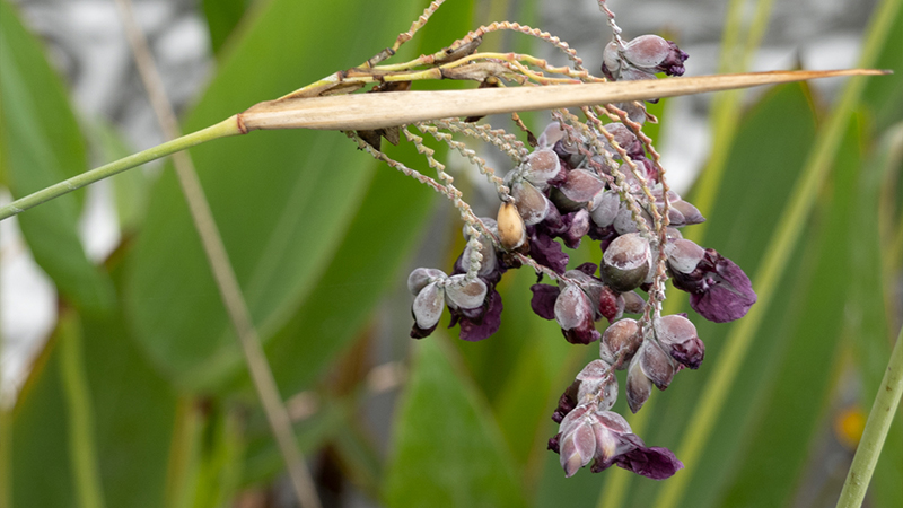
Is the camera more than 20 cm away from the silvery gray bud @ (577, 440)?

No

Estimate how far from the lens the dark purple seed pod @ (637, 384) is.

About 15.8 cm

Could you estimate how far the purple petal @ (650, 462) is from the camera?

About 15.6 cm

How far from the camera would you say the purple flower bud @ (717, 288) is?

About 16.6 cm

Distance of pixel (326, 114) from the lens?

About 14.4 cm

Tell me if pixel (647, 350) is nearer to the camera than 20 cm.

Yes

